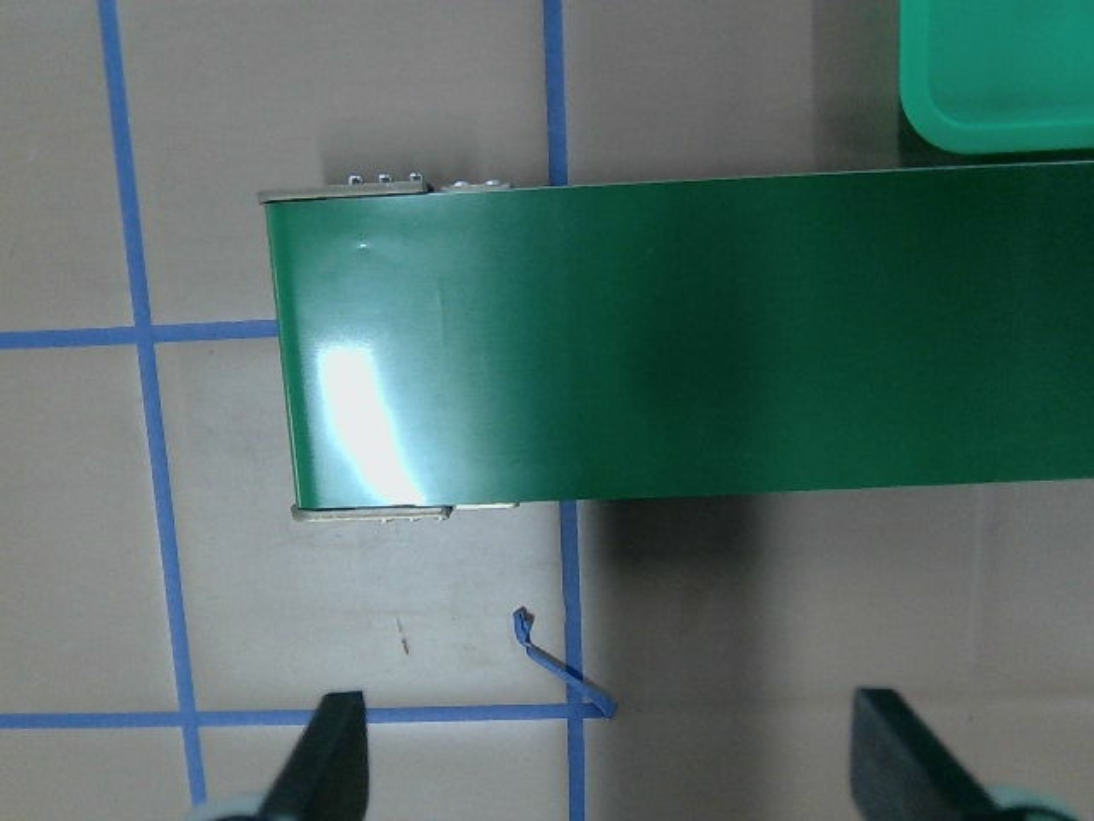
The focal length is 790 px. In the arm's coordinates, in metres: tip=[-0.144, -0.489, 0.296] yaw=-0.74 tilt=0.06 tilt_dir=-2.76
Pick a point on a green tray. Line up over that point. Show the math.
Green tray: pixel (997, 72)
Where the gripper would land: (589, 457)
Offset right in the picture ≈ 0.218 m
Offset up in the picture ≈ 0.194 m
Picture right, in the arm's axes = (cos(yaw), sin(yaw)) = (cos(-0.74), sin(-0.74)) = (0.738, -0.674)
Picture up, in the arm's axes = (-sin(yaw), cos(yaw)) = (0.674, 0.738)
Move = offset right * picture right + offset up * picture up = 0.218 * (0.738, -0.674) + 0.194 * (0.674, 0.738) = (0.292, -0.004) m
Target = tip + move = (-0.144, -0.489) + (0.292, -0.004) = (0.148, -0.493) m
Length of the move = sqrt(0.292^2 + (-0.004)^2) = 0.292 m
Lined up before moving (within 0.02 m)? 0.292 >= 0.02, so no
